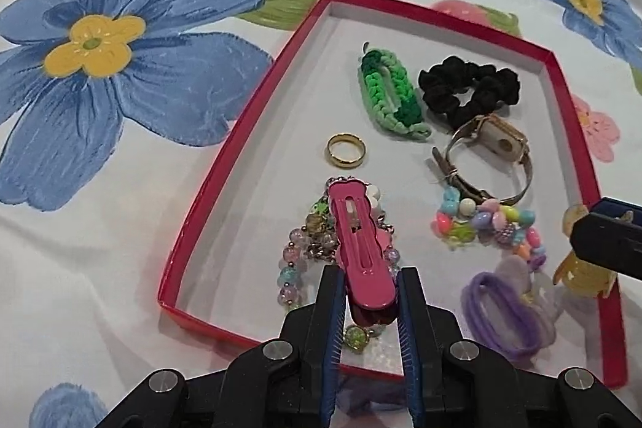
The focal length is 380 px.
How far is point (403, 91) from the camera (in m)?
0.25
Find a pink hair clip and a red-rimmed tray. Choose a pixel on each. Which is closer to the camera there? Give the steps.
Pink hair clip: at (362, 245), depth ≈ 12.8 cm
Red-rimmed tray: at (241, 153), depth ≈ 19.3 cm
Depths: 12.8 < 19.3
Closer: pink hair clip
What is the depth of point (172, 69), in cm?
21.7
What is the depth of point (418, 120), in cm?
23.9
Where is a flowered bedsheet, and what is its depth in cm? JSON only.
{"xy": [80, 209], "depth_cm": 14.8}
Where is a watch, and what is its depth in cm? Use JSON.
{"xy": [491, 142], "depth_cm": 24.1}
